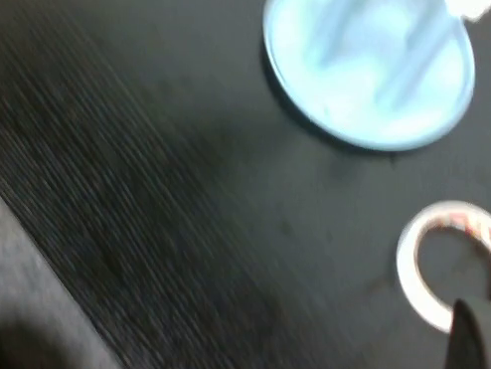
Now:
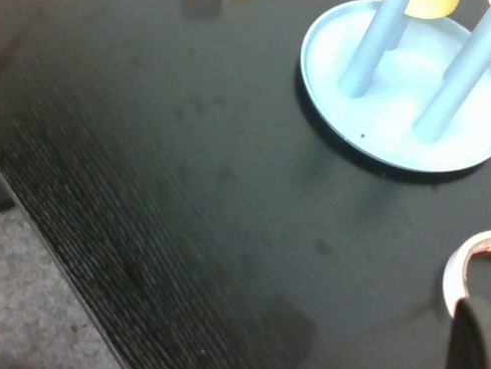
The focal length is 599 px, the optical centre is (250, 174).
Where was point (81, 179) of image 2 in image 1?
[55, 172]
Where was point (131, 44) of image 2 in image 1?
[97, 26]
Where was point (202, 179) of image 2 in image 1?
[172, 165]
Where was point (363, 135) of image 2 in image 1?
[326, 110]
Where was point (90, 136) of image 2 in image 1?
[62, 128]
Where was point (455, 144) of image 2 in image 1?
[416, 115]
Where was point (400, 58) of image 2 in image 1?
[365, 24]
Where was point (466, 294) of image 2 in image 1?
[418, 267]
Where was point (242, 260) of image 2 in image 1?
[211, 243]
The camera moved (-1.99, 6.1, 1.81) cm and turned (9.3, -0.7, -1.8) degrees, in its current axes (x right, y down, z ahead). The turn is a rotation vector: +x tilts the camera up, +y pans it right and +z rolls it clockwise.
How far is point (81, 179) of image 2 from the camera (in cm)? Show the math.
In image 1: (55, 172)
Lens distortion: small
With the camera's turn undone = (55, 172) rotated by (-9.3, 0.7, 1.8) degrees = (59, 264)
Parallax in y = 264 - 179 = 85 px
Pixels from centre = 264 - 174 = 90 px
Depth = (focal length * move down - pixels from centre * move ahead) / parallax = (599 * 6.1 - 90 * 1.81) / 85 = (3653.9 - 162.9) / 85 = 3491 / 85 = 41.1 cm
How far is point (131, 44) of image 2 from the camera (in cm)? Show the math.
In image 1: (97, 26)
Lens distortion: small
With the camera's turn undone = (97, 26) rotated by (-9.3, 0.7, 1.8) degrees = (112, 122)
Parallax in y = 122 - 44 = 78 px
Pixels from centre = 122 - 174 = -52 px
Depth = (focal length * move down - pixels from centre * move ahead) / parallax = (599 * 6.1 - (-52) * 1.81) / 78 = (3653.9 - (-94.12)) / 78 = 3748.02 / 78 = 48.1 cm
